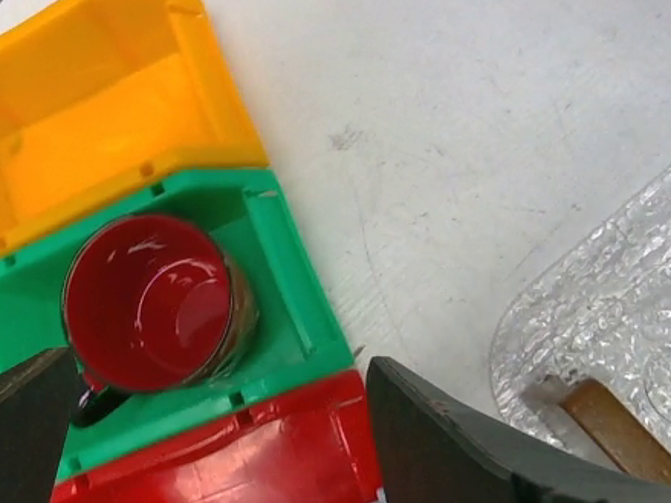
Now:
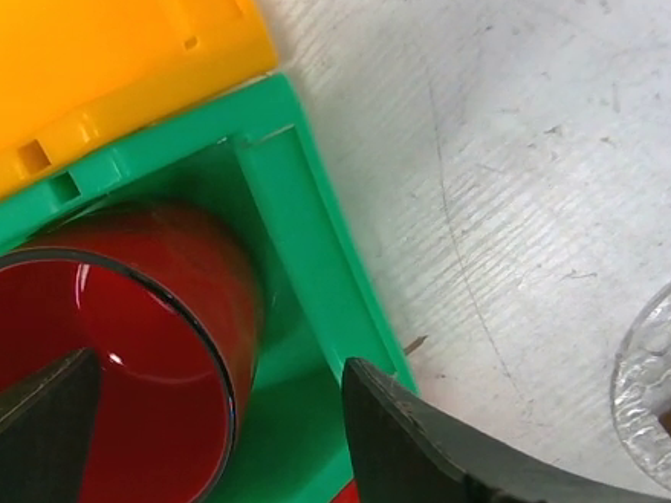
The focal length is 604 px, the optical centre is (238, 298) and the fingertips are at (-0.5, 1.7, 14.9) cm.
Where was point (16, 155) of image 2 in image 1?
[138, 169]
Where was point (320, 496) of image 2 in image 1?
[286, 378]
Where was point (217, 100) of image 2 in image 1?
[237, 168]
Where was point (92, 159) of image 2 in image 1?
[174, 176]
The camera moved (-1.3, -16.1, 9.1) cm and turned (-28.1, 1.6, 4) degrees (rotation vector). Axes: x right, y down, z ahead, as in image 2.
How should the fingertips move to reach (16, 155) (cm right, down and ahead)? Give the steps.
In image 1: (138, 169)
Lens distortion: small
Without the rotation = (138, 169) rotated by (28.1, -1.6, -4) degrees = (66, -202)
Parallax in y = -202 - 155 = -357 px
Pixels from centre = -202 - 298 = -500 px
Depth = (focal length * move down - pixels from centre * move ahead) / parallax = (604 * (-16.1) - (-500) * 9.1) / (-357) = (-9724.4 - (-4550)) / (-357) = -5174.4 / (-357) = 14.5 cm
Right of the camera = (x - centre x) * depth / focal length = (16 - 238) * 14.5 / 604 = -5.3 cm
Down from the camera = (y - centre y) * depth / focal length = (155 - 298) * 14.5 / 604 = -3.4 cm
From the fingertips = (right, down, depth) - fingertips = (-5.3, -3.4, 14.5) - (-0.5, 1.7, 14.9) = (-4.8, -5.1, -0.4) cm
Would the fingertips close on that exact spot? no
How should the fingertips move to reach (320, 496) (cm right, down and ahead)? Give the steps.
In image 1: (286, 378)
Lens distortion: small
Without the rotation = (286, 378) rotated by (28.1, -1.6, -4) degrees = (266, 69)
Parallax in y = 69 - 496 = -427 px
Pixels from centre = 69 - 298 = -229 px
Depth = (focal length * move down - pixels from centre * move ahead) / parallax = (604 * (-16.1) - (-229) * 9.1) / (-427) = (-9724.4 - (-2083.9)) / (-427) = -7640.5 / (-427) = 17.9 cm
Right of the camera = (x - centre x) * depth / focal length = (320 - 238) * 17.9 / 604 = 2.4 cm
Down from the camera = (y - centre y) * depth / focal length = (496 - 298) * 17.9 / 604 = 5.9 cm
From the fingertips = (right, down, depth) - fingertips = (2.4, 5.9, 17.9) - (-0.5, 1.7, 14.9) = (2.9, 4.2, 3.0) cm
Would the fingertips close on that exact spot? no
